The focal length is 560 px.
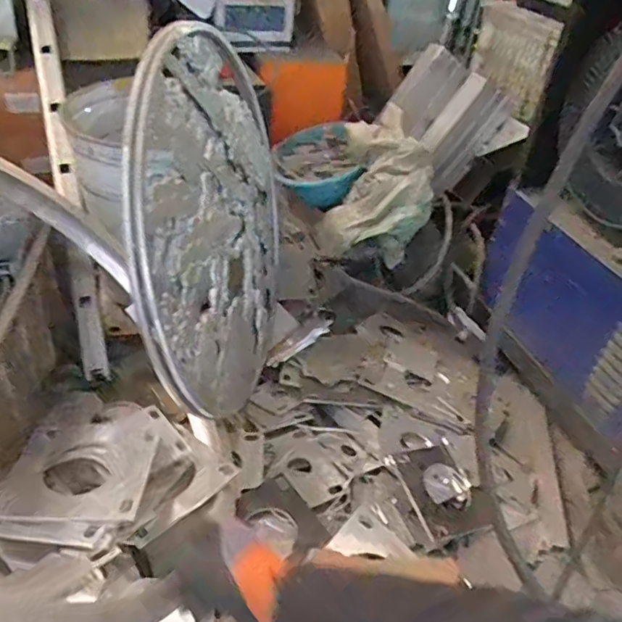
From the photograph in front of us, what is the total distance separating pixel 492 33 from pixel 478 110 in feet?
1.197

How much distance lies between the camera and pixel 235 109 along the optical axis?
3.074 feet

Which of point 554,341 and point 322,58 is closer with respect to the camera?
point 554,341

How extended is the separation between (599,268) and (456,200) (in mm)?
559

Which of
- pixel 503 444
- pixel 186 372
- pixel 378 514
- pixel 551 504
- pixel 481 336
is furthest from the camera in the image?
pixel 481 336

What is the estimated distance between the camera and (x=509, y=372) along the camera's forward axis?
108.0 centimetres

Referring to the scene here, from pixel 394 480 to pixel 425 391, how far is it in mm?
213

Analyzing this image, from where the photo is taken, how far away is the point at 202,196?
0.808m

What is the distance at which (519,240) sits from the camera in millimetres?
1011

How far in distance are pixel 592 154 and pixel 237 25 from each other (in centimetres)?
86.8

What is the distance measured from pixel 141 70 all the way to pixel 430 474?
682 millimetres

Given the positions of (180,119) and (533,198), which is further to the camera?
(533,198)

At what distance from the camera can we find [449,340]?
1.124m

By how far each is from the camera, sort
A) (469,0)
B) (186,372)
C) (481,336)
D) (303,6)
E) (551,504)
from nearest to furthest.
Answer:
(186,372)
(551,504)
(481,336)
(303,6)
(469,0)

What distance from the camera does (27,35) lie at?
43.11 inches

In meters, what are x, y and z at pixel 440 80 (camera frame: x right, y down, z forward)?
(0.322, -0.575, 1.405)

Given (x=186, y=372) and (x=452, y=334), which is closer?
(x=186, y=372)

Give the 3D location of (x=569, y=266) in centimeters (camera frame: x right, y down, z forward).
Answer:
(38.7, -6.7, 84.4)

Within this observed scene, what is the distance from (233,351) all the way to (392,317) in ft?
1.327

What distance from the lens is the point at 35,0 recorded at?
1.080 meters

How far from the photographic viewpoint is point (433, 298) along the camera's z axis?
1241mm

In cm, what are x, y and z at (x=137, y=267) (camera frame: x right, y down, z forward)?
(-19.0, -4.8, 61.9)

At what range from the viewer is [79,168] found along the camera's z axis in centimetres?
94.9
